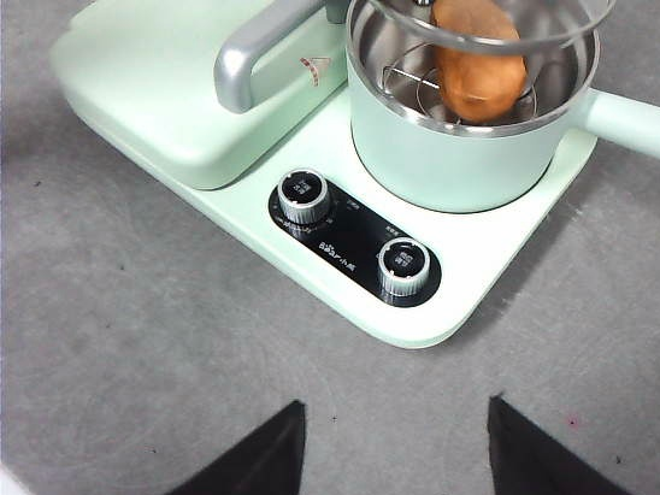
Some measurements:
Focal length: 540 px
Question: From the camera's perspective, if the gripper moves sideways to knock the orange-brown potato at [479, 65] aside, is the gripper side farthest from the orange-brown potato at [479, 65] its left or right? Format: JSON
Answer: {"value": "left"}

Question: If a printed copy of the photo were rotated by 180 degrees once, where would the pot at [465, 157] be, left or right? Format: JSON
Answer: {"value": "left"}

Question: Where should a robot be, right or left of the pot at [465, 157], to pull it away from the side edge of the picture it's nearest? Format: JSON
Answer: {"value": "left"}

